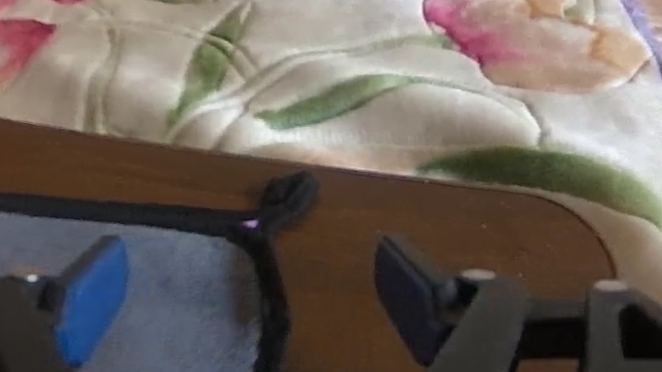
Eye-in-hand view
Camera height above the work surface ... 19.1 centimetres
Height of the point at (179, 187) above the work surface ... 0.0 centimetres
